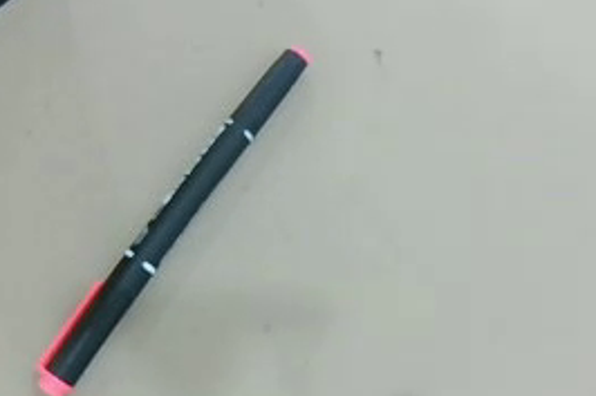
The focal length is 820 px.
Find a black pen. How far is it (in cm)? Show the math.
Location: (108, 298)
Opposite edges: (43, 390), (291, 50)
Apparent span = sqrt((291 - 43)**2 + (390 - 50)**2) = 421 px
True span ~ 13.0 cm
Depth = focal length * true span / apparent span = 820 * 13.0 / 421 = 25.3 cm
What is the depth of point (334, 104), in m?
0.258
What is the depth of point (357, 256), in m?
0.254
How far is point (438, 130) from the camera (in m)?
0.261
